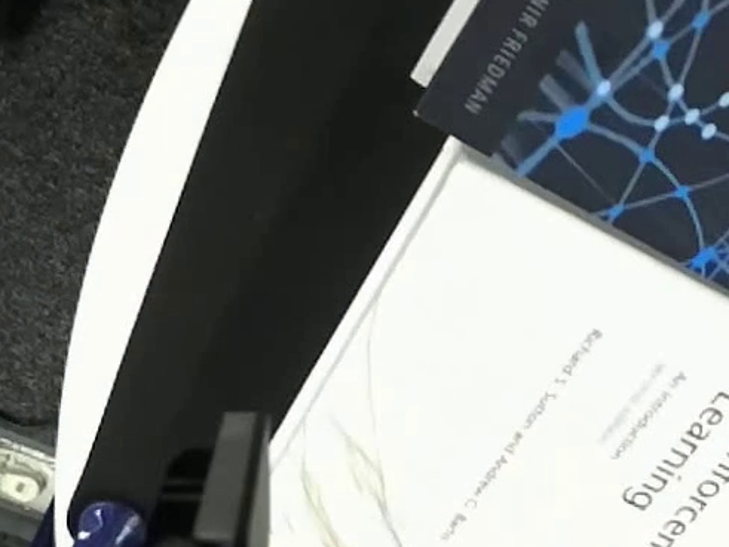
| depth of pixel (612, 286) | 36 centimetres |
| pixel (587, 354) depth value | 37 centimetres |
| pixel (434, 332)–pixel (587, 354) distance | 6 centimetres |
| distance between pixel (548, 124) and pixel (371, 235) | 10 centimetres |
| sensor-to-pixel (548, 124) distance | 32 centimetres |
